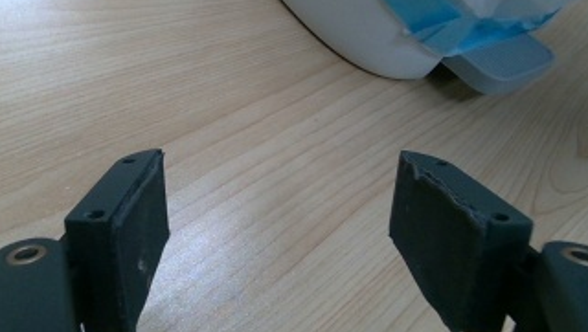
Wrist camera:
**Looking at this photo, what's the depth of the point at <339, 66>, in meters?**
~0.242m

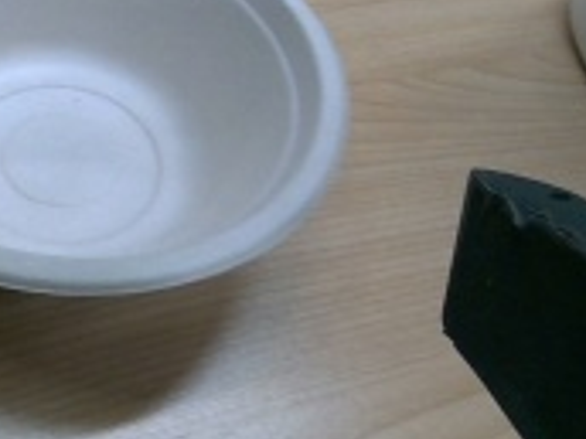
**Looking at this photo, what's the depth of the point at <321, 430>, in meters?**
~0.185m

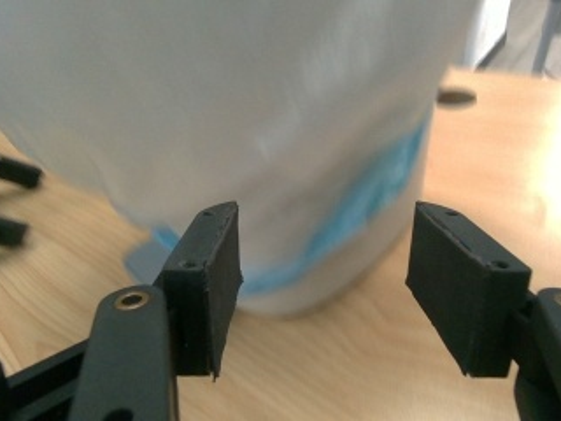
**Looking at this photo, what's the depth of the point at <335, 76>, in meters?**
~0.117m

